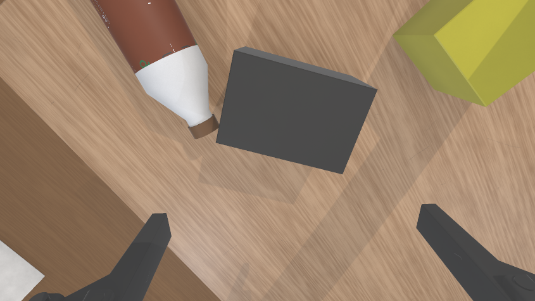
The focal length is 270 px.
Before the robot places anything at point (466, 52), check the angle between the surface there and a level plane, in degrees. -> 0
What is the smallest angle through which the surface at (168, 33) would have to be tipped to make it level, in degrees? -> 41
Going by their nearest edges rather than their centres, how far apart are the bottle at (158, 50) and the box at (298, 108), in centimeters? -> 0.6
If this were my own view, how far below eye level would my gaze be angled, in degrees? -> 67
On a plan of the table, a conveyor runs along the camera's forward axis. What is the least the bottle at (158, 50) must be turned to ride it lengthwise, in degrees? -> 28
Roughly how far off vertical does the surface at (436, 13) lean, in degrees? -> 0
